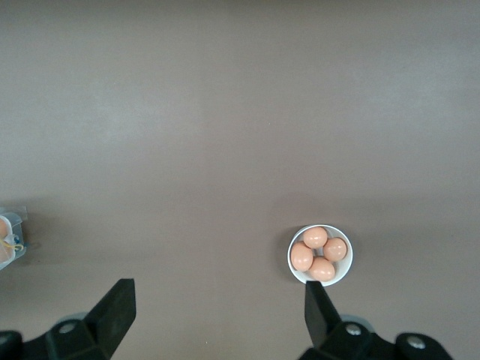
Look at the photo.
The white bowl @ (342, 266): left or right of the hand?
Right
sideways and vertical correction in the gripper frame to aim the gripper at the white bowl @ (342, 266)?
Right: 0.200 m / down: 0.141 m
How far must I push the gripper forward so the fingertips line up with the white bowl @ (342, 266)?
0.356 m
